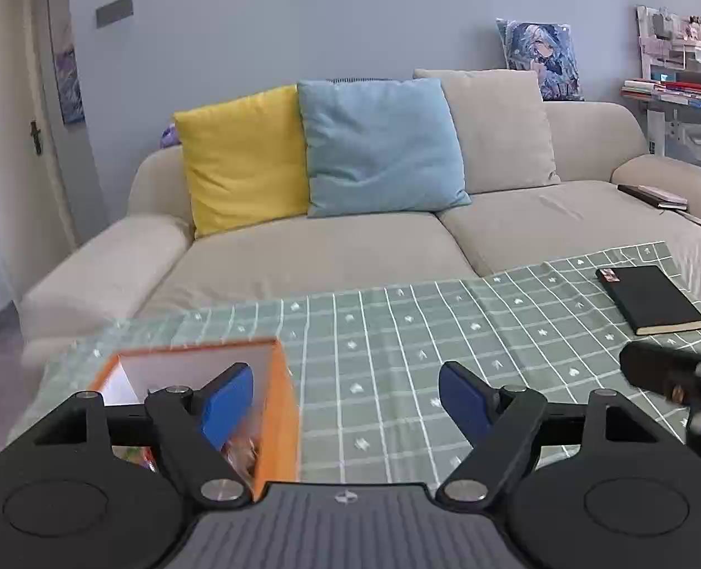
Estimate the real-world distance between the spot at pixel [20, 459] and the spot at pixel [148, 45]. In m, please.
Around 1.655 meters
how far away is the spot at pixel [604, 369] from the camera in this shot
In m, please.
Around 0.470 meters
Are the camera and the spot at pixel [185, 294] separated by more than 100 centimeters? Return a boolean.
False
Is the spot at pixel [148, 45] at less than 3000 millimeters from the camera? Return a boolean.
True
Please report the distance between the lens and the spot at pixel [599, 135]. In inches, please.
Around 49.6 inches
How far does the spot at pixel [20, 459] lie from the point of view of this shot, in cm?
Around 5.6 centimeters
